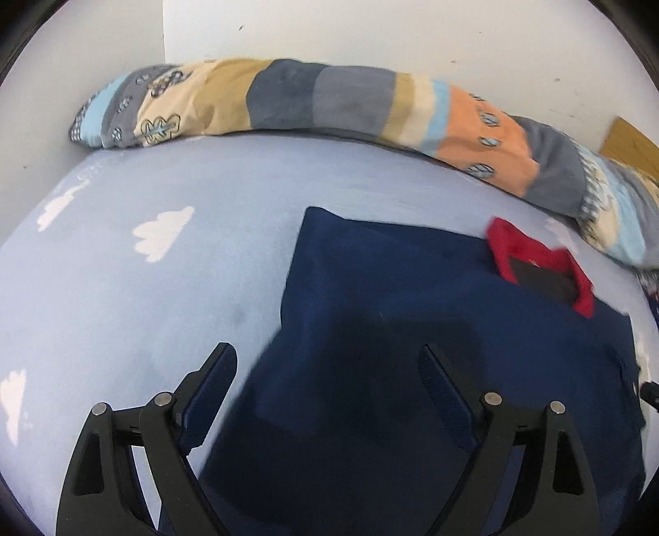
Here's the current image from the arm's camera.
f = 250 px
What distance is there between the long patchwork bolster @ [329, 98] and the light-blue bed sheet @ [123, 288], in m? About 0.357 meters, straight-line.
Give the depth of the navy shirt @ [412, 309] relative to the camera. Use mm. About 173 millimeters from the camera.
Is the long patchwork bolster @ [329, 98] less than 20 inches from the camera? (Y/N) Y.
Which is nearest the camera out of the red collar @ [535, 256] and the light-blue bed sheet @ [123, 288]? I'd say the light-blue bed sheet.
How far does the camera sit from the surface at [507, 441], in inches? Around 1.9 inches.
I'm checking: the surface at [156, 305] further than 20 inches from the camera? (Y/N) N.
